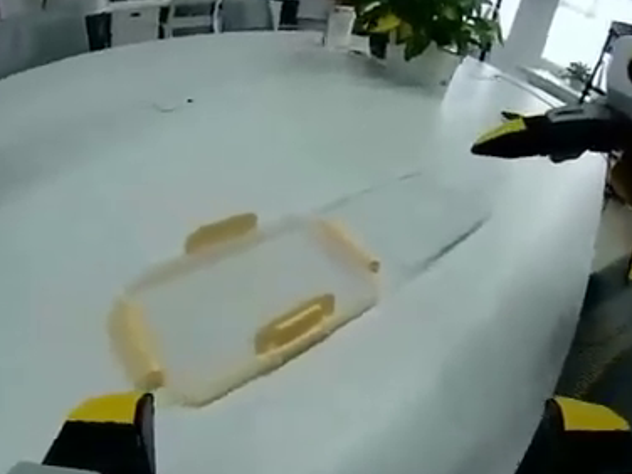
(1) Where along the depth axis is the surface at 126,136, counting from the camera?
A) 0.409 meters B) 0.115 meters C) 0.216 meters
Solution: A
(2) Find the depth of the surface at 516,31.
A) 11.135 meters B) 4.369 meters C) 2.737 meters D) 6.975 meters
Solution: B
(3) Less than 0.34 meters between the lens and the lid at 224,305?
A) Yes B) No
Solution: A
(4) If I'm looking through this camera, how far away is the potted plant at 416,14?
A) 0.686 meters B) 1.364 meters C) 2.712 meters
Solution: A
